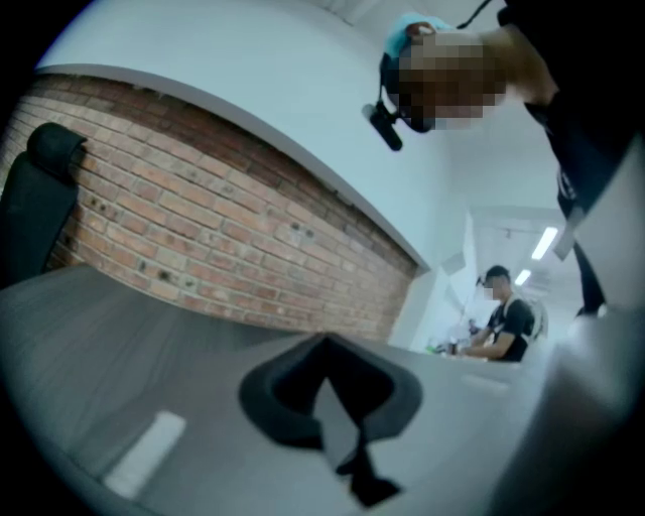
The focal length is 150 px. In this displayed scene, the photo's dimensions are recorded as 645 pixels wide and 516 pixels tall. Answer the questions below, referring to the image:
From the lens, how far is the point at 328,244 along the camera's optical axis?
68.1 centimetres

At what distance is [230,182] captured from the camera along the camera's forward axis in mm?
441

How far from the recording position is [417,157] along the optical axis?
797 mm

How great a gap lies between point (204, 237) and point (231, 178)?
0.219m

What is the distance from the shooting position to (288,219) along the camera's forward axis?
0.570 m

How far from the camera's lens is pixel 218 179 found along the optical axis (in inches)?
16.43

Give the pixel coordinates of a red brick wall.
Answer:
(203, 233)

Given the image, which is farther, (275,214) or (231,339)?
(275,214)

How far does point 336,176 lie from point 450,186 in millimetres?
1358

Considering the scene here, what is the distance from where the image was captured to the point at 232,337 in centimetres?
40.9

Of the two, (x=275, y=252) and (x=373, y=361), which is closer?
(x=373, y=361)

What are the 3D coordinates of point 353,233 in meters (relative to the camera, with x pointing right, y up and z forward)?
(0.147, 0.128, 0.751)

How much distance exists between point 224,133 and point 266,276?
556mm

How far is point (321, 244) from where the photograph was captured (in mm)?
664

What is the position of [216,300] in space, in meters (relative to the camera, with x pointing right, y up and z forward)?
(-0.384, -0.151, 0.466)

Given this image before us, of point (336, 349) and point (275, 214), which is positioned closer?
point (336, 349)

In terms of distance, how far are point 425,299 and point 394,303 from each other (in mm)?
263

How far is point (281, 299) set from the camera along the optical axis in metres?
0.600
